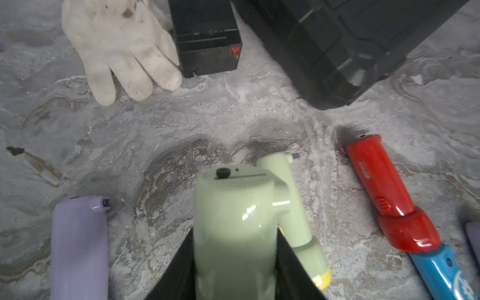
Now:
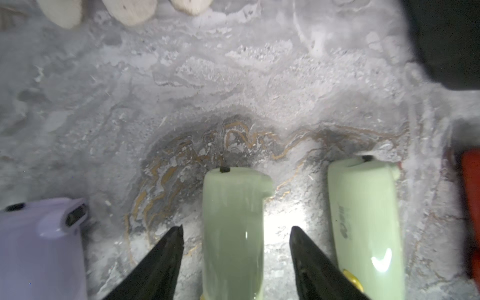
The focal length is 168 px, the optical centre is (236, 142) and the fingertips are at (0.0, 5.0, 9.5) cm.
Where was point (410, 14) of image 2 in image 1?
[291, 75]
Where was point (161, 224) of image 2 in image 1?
[156, 211]
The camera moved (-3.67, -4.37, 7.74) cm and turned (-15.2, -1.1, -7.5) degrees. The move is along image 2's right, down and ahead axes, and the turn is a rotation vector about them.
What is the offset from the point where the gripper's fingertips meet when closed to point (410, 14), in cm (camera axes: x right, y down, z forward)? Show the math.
In image 1: (291, 75)
Lens distortion: small
Corrected for the turn = (291, 75) rotated by (15.2, 1.1, 7.5) degrees = (316, 25)
Shift in x = 316 - 410 = -94 px
Pixels from centre = 316 - 236 = 80 px
Depth = (focal length * move right - pixels from centre * move ahead) / shift = (168 * (-3.67) - 80 * 7.74) / (-94) = (-616.56 - 619.2) / (-94) = -1235.76 / (-94) = 13.1 cm
Right of the camera ~ 13.7 cm
Down from the camera ~ -9.3 cm
Offset = (right, down, depth) - fingertips = (13.7, -9.3, 13.1) - (0.0, 5.0, 9.5) = (13.7, -14.3, 3.6) cm
Between the fingers? no
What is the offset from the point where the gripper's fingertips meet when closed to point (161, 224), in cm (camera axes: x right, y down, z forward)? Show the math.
In image 1: (156, 211)
Lens distortion: small
Corrected for the turn = (156, 211) rotated by (15.2, 1.1, 7.5) degrees = (160, 153)
Shift in y = 153 - 224 = -71 px
Pixels from centre = 153 - 142 = 11 px
Depth = (focal length * move down - pixels from centre * move ahead) / shift = (168 * (-4.37) - 11 * 7.74) / (-71) = (-734.16 - 85.14) / (-71) = -819.3 / (-71) = 11.5 cm
Right of the camera ~ -5.1 cm
Down from the camera ~ 5.3 cm
Offset = (right, down, depth) - fingertips = (-5.1, 5.3, 11.5) - (0.0, 5.0, 9.5) = (-5.1, 0.3, 2.0) cm
Between the fingers? no
